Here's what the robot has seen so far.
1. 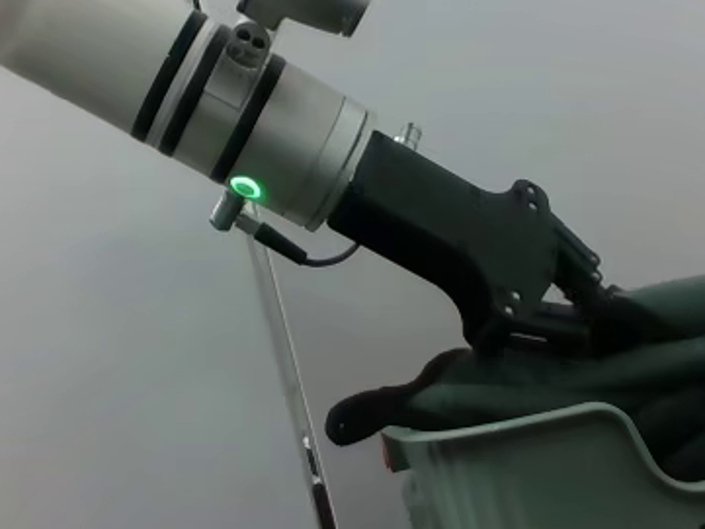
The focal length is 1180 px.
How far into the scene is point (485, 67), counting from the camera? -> 73.2 cm
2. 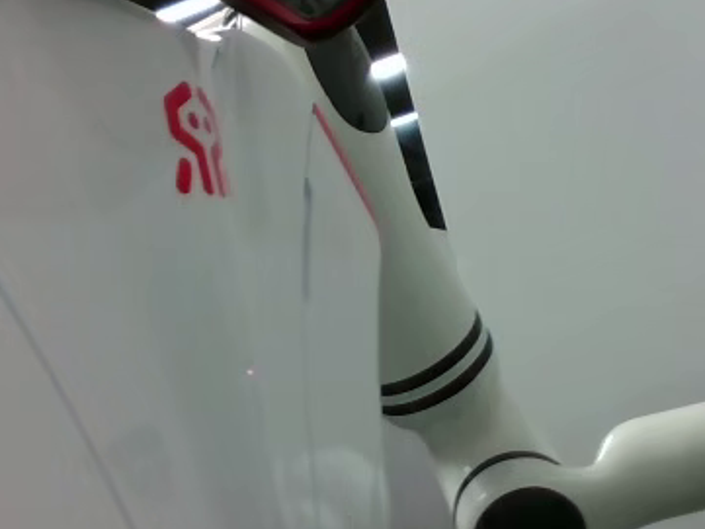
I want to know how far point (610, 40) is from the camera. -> 87.4 cm
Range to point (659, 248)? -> 85.5 cm
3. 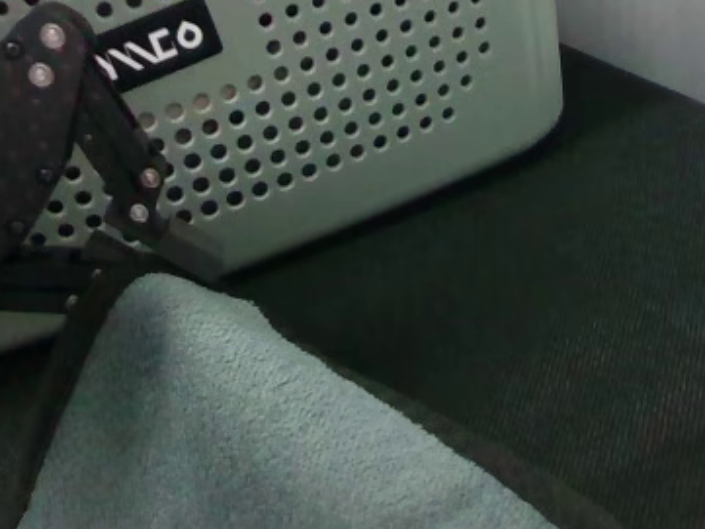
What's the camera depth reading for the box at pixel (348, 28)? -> 43.1 cm
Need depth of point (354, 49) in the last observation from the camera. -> 43.8 cm
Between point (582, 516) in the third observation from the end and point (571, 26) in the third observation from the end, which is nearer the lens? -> point (582, 516) in the third observation from the end
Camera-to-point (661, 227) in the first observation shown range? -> 73.7 cm
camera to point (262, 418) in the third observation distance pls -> 34.3 cm
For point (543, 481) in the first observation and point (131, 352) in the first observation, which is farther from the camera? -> point (131, 352) in the first observation
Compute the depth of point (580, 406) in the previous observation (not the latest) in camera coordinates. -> 88.1 cm
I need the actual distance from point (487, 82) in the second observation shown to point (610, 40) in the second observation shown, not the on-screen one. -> 10.1 cm
